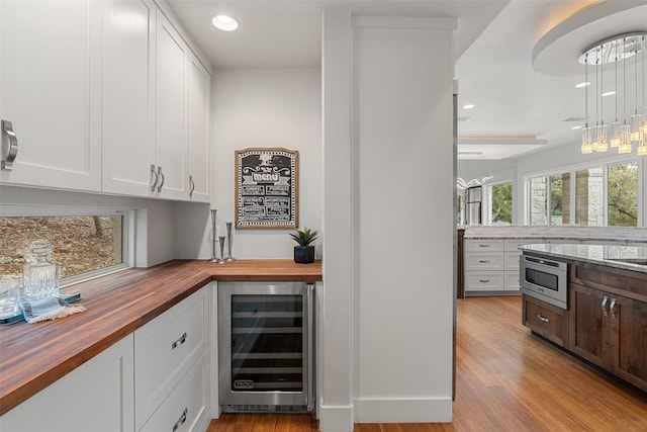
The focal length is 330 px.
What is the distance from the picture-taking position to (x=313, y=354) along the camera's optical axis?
208 cm

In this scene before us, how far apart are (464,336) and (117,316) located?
130 inches

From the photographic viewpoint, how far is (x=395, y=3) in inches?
73.7

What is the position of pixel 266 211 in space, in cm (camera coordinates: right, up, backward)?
(-47, 3, -276)

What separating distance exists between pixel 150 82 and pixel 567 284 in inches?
139

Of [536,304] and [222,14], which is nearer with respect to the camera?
[222,14]

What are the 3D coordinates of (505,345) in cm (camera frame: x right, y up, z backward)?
(178, -126, -325)

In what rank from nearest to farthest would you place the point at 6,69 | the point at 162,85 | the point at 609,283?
the point at 6,69
the point at 162,85
the point at 609,283

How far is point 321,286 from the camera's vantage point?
6.69 feet

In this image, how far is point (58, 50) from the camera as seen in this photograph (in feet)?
3.71

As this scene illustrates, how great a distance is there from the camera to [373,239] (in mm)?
2051

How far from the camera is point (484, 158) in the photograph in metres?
7.59

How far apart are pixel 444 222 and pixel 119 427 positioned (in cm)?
183

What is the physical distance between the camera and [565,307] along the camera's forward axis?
2957mm

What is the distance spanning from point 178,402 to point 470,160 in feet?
27.2

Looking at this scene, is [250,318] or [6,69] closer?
[6,69]

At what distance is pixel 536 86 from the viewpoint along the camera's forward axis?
3.66 m

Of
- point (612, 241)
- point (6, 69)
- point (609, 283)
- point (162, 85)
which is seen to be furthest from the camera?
point (612, 241)

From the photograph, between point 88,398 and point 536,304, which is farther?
point 536,304

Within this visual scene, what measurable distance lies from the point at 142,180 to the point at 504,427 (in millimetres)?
2480

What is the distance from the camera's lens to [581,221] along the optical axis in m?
6.15

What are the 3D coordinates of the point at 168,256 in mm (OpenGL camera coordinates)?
(-1237, -322, -2664)

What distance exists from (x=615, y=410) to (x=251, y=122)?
3.27m
